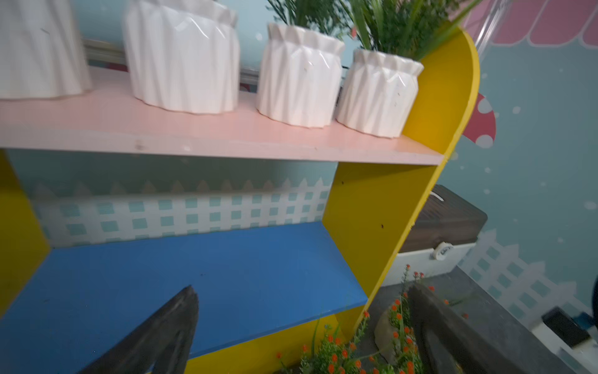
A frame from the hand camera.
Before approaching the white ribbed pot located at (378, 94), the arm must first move 3 inches right and 3 inches up.
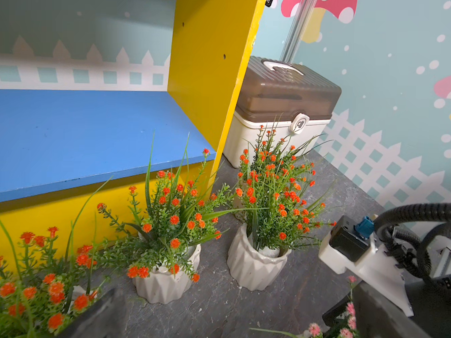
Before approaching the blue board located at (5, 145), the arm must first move 10 inches left and 0 inches up.
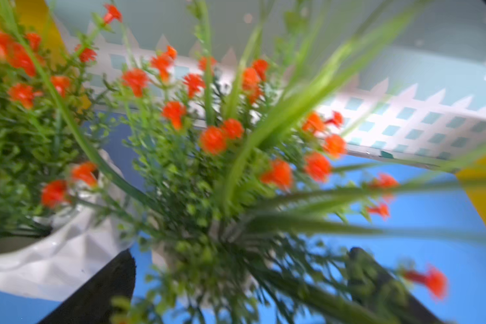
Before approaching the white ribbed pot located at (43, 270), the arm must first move 4 inches left and 1 inch down.
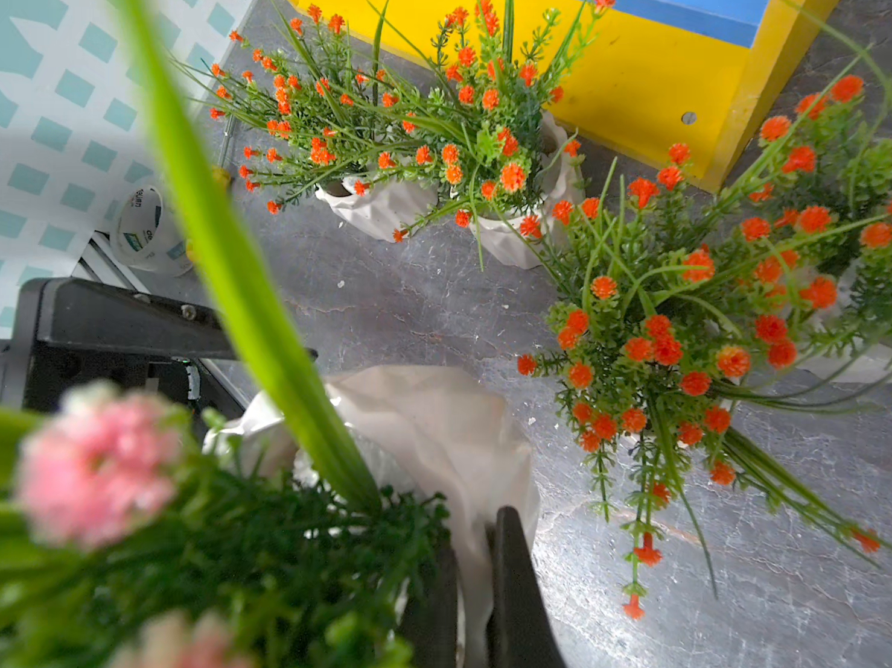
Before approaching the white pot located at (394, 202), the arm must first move 2 inches left and 1 inch up.
